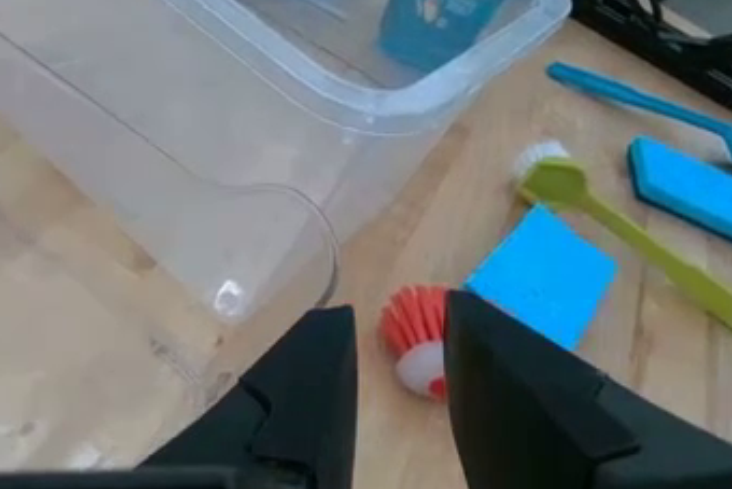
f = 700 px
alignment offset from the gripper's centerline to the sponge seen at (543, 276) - 4 in right, then 5 in down
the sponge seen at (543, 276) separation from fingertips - 12 in
